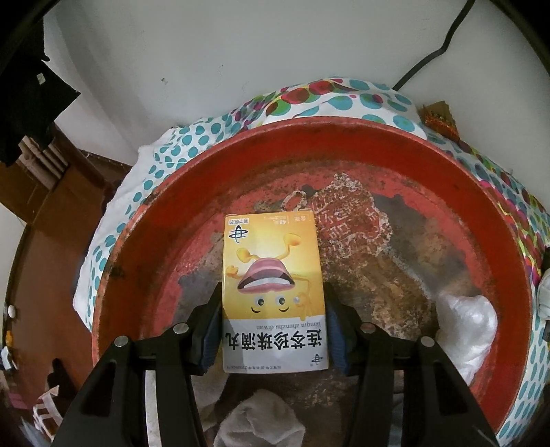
is a 31mm opening between the fingers wide enough for the yellow box seen at 273,296?
a: No b: Yes
a
Given the yellow box seen at 273,296, is the red tray seen at 144,220 down or up from it in the picture?
a: down b: up
b
In this wrist-camera shot, is the yellow box seen at 273,296 to the right or the left of the red tray seen at 144,220?
a: right b: left
a
